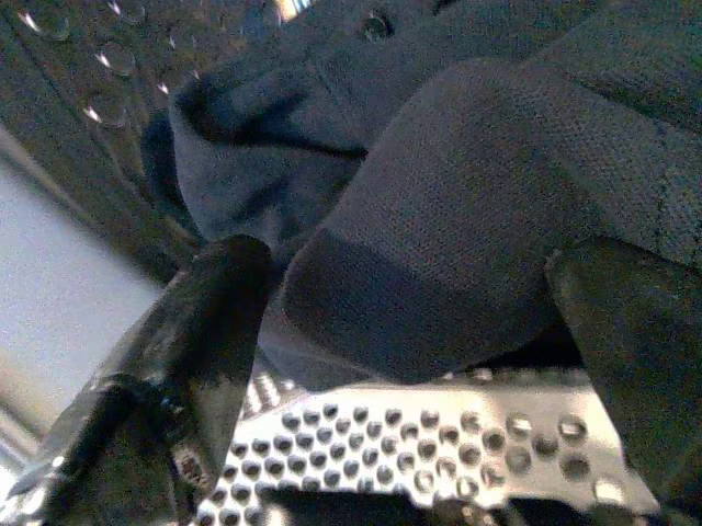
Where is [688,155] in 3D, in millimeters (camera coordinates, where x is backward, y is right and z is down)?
(-83, 64, -19)

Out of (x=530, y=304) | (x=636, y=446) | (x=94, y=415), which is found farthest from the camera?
(x=530, y=304)

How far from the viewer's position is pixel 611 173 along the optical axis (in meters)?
0.09

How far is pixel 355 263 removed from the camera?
0.10m

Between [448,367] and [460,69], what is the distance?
67mm

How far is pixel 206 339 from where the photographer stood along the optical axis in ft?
0.21

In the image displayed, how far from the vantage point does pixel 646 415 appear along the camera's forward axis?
0.239 feet

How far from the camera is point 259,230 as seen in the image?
136 mm

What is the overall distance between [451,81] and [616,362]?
6.4 centimetres

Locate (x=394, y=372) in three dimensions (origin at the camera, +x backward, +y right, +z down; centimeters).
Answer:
(-10.3, 1.0, 2.7)

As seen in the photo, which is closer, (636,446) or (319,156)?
(636,446)

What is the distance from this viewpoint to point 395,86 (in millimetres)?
120

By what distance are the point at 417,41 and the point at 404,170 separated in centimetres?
4.6

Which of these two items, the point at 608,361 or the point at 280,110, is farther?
the point at 280,110

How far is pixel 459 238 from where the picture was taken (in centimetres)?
9.4

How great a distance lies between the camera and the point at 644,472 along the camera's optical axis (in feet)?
0.23

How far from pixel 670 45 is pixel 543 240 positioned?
0.149 ft
